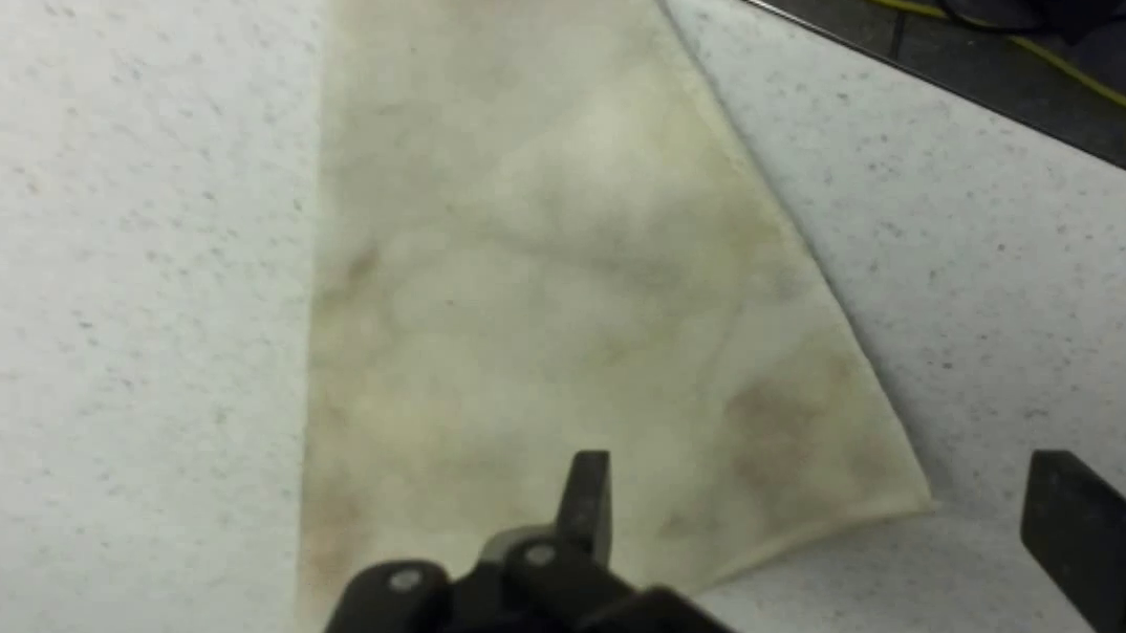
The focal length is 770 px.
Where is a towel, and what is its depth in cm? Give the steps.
Pixel: (537, 291)
Opposite edges: (310, 328), (851, 328)
Size in the image = 851 − 310 = 541 px
Real size ≈ 16.7 cm
Depth = focal length × real size ÷ size in the image = 770 × 16.7 ÷ 541 = 23.8 cm
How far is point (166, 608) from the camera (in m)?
0.289
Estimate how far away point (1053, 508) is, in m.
0.148
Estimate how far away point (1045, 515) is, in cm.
15.1
